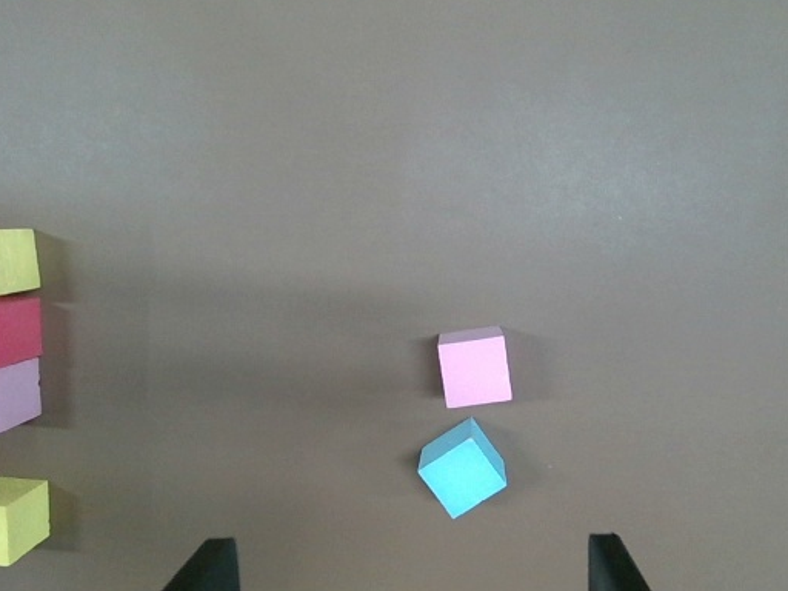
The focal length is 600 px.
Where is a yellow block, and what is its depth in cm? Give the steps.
Location: (5, 513)
Endpoints: (3, 477), (3, 565)
Span in pixels = 565 - 477 = 88 px
True span ≈ 8.8 cm
Distance = focal length × true span / span in pixels = 600 × 8.8 / 88 = 60.0 cm
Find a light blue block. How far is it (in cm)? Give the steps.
Location: (462, 468)
Endpoints: (440, 436), (483, 500)
Span in pixels = √((483 - 440)² + (500 - 436)²) = 77 px
True span ≈ 7.4 cm
Distance = focal length × true span / span in pixels = 600 × 7.4 / 77 = 57.7 cm
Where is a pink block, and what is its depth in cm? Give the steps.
Location: (473, 353)
Endpoints: (442, 371), (506, 362)
Span in pixels = √((506 - 442)² + (371 - 362)²) = 65 px
True span ≈ 5.7 cm
Distance = focal length × true span / span in pixels = 600 × 5.7 / 65 = 52.6 cm
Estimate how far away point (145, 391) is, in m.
0.606
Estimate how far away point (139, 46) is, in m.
0.550
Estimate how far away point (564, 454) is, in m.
0.609
